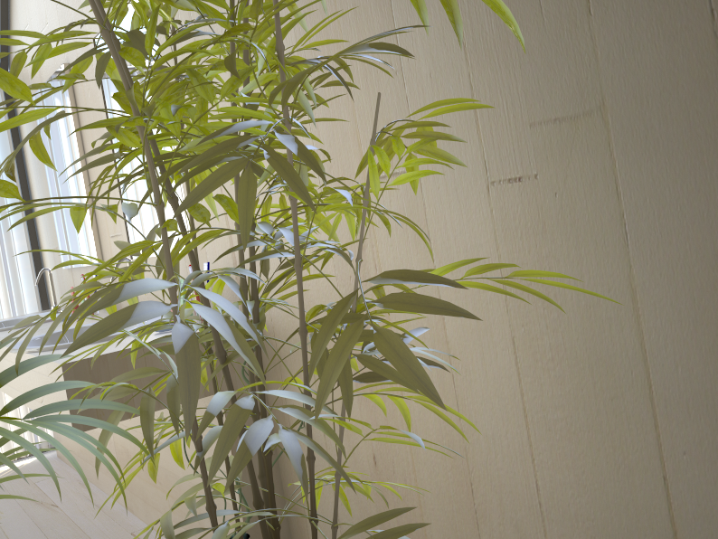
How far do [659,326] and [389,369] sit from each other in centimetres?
44

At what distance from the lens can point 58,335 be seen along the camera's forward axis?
2718 millimetres

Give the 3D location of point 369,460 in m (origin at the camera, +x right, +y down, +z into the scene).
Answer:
(0.02, 0.44, 1.86)

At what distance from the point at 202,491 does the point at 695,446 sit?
1.67 meters

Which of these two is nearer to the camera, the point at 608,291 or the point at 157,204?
the point at 157,204

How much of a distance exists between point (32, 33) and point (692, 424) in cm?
104

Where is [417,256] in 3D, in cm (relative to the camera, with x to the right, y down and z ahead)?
(11, -3, 157)

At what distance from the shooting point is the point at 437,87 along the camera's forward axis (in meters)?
1.43

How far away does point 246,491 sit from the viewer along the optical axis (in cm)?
222

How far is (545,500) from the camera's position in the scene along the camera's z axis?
1403 millimetres

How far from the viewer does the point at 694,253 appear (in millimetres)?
1076

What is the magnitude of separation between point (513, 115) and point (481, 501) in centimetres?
73

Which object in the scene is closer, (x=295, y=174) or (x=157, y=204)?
(x=295, y=174)

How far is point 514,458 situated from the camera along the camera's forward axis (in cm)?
145

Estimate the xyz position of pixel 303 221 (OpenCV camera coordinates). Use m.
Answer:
(-0.09, -0.08, 1.27)

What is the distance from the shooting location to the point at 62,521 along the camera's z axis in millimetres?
3206

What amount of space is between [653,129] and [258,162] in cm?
58

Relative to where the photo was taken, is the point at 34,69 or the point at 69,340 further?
the point at 69,340

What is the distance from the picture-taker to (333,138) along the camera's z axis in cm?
175

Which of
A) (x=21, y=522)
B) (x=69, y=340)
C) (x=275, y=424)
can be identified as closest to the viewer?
(x=275, y=424)

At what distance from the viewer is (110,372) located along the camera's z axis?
202 centimetres

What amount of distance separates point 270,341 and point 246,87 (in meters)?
1.27

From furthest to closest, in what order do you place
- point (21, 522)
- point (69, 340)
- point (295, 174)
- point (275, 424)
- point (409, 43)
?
point (21, 522) > point (69, 340) > point (275, 424) > point (409, 43) > point (295, 174)
